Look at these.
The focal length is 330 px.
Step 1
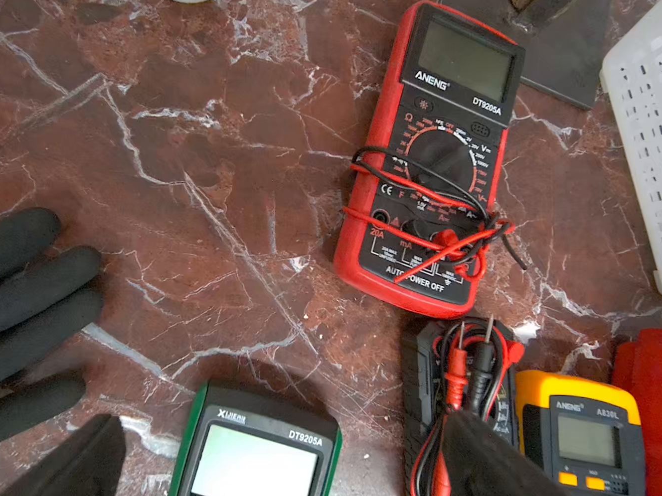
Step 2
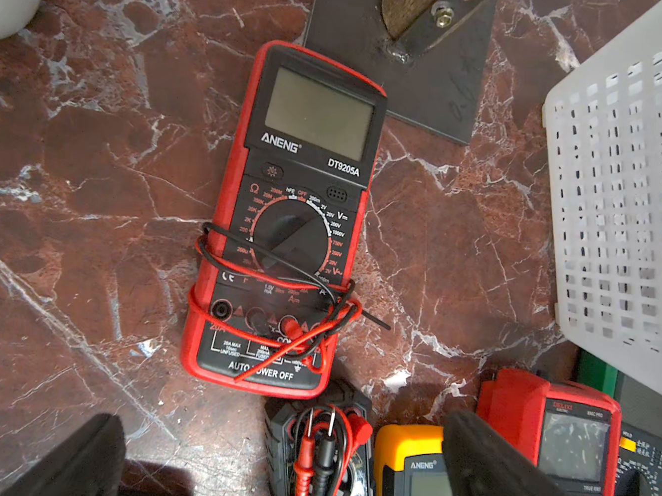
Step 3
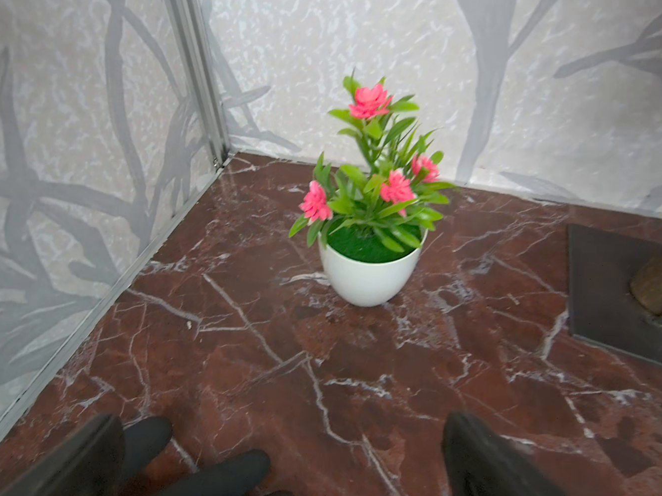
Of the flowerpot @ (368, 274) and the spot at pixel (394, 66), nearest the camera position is the flowerpot @ (368, 274).
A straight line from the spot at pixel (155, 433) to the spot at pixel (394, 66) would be 438 millimeters long.
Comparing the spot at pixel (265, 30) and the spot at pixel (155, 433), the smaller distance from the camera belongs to the spot at pixel (155, 433).
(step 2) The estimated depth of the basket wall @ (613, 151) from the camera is 248 millimeters.
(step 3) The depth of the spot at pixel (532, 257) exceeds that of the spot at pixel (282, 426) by 119 millimeters.
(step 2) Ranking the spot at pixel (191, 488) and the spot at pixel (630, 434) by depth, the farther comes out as the spot at pixel (630, 434).
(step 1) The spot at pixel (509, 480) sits 75 millimeters from the camera.
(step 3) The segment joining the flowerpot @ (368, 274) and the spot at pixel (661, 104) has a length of 361 millimeters.
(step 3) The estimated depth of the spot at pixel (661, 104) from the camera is 396 millimeters.
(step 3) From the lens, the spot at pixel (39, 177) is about 301 millimeters away.
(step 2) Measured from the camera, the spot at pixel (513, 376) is 261 millimeters away.
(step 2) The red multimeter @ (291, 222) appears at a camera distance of 188 millimeters.
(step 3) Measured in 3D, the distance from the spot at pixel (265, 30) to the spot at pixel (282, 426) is 441 millimeters.
